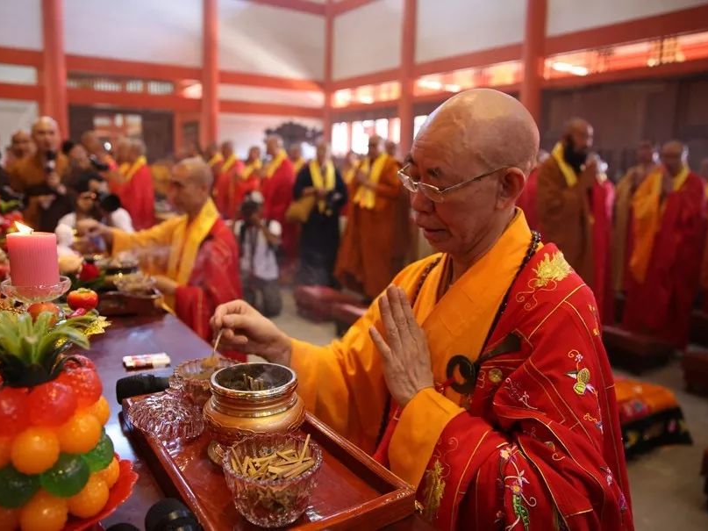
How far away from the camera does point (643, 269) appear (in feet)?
16.8

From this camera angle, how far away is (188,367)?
123 cm

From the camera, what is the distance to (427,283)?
150 centimetres

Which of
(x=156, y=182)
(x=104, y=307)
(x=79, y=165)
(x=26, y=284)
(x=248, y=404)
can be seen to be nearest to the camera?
(x=248, y=404)

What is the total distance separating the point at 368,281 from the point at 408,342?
17.8 ft

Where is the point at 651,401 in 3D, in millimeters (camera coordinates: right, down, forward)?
(1575, 720, 3174)

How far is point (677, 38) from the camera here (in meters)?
6.26

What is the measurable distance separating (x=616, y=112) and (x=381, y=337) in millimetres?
6889

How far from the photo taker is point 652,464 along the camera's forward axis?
306cm

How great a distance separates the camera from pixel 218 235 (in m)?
3.11

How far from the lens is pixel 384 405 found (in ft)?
4.95

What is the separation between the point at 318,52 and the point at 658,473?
10478 millimetres

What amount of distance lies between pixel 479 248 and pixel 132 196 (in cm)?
604

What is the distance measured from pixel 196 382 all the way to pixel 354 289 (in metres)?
6.20

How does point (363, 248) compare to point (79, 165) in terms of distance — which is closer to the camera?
point (79, 165)

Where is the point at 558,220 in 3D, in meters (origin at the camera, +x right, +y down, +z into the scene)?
(1.69, -0.37, 4.94)

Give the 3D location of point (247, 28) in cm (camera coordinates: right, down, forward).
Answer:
(-197, -439, 1097)

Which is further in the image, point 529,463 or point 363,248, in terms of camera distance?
point 363,248

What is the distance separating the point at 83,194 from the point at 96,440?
329 cm

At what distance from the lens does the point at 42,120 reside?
384 centimetres

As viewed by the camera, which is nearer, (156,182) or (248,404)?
(248,404)

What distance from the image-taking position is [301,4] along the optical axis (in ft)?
37.2

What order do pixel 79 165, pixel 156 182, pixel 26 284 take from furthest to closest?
pixel 156 182 → pixel 79 165 → pixel 26 284
